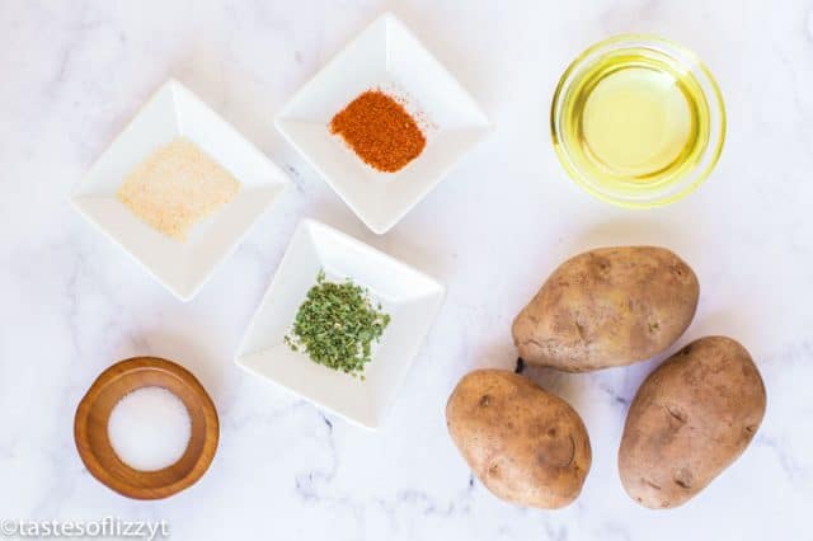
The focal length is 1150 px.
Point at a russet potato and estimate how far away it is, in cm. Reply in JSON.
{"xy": [607, 309], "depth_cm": 59.7}
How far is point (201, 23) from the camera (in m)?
0.649
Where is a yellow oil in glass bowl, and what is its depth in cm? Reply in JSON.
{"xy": [638, 121], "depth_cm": 63.5}
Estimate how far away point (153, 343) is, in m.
0.654
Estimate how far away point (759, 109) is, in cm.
64.7
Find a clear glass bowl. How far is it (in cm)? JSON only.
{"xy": [630, 184], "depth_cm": 63.0}
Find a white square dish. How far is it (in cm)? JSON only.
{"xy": [211, 230], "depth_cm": 64.2}
